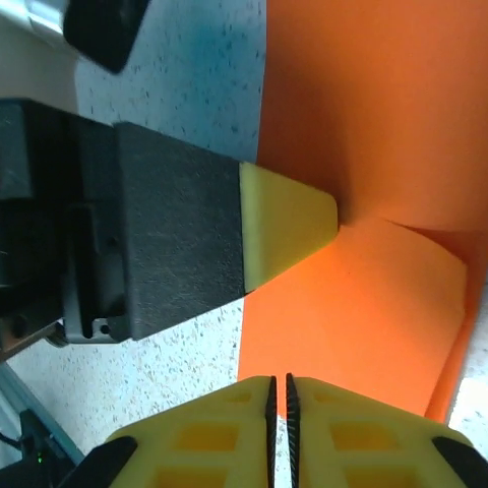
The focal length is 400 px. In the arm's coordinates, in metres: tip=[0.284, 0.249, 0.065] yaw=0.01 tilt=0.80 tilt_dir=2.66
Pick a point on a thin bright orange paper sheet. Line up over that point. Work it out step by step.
Thin bright orange paper sheet: pixel (394, 99)
Spot straight below the gripper: (393, 335)
Gap right in the image ≈ 0.000 m
Gap up in the image ≈ 0.077 m
Image right, in the arm's axes = (cos(yaw), sin(yaw)) = (cos(0.01), sin(0.01)) = (1.000, 0.010)
Image up, in the arm's axes = (-sin(yaw), cos(yaw)) = (-0.010, 1.000)
Move = gap right · image right + gap up · image up = 0.000 · (1.000, 0.010) + 0.077 · (-0.010, 1.000) = (-0.001, 0.077) m
Target = tip + move = (0.284, 0.249) + (-0.001, 0.077) = (0.283, 0.326) m
Distance to move = √((-0.001)² + 0.077²) = 0.077 m
Already lined up (within 0.02 m)? 0.077 ≥ 0.02, so no
